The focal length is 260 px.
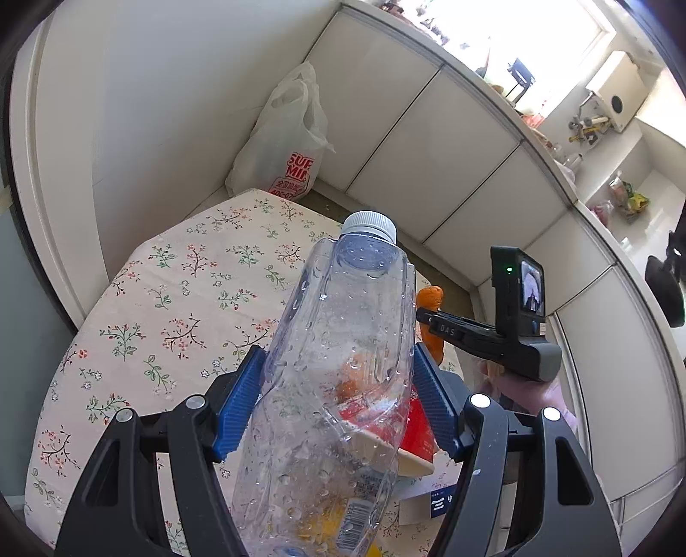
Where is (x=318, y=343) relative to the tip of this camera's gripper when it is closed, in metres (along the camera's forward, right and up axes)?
(-0.027, -0.008, 0.011)

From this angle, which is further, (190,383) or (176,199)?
(176,199)

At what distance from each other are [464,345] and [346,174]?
88.9 cm

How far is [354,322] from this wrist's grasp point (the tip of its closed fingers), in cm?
2.8

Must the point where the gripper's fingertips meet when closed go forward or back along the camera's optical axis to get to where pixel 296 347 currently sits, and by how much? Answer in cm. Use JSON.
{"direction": "back", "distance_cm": 2.7}

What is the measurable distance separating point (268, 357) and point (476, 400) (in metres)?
0.082

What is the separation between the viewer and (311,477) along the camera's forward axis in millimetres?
71

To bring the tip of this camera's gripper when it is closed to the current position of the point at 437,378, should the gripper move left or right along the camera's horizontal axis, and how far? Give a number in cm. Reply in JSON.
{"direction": "right", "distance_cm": 3.7}

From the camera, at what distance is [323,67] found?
2.174 feet

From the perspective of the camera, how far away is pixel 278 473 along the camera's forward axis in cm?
7.2

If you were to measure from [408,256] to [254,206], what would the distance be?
84.5cm

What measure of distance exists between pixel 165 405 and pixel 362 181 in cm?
95.9

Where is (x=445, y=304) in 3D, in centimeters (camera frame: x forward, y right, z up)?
(109.2, 47.1, -9.1)

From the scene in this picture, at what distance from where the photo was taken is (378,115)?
0.766 m

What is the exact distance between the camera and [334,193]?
40.34 inches

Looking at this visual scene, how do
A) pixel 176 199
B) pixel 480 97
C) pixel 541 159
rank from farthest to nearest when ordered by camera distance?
pixel 541 159
pixel 480 97
pixel 176 199

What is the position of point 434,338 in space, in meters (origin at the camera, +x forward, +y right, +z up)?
(0.298, 0.116, -0.065)

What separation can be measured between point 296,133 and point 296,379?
763 mm

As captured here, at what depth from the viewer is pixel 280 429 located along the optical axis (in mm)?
82

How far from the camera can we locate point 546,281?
0.820 m

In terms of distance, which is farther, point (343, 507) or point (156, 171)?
point (156, 171)

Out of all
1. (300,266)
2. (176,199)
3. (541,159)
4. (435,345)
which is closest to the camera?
(435,345)

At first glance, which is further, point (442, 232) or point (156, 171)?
point (442, 232)

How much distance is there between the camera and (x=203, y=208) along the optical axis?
0.690 m

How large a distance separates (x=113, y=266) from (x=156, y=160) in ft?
0.741

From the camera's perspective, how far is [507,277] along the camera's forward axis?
19.1 centimetres

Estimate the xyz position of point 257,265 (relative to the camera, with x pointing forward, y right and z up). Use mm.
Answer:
(375, -119, 28)
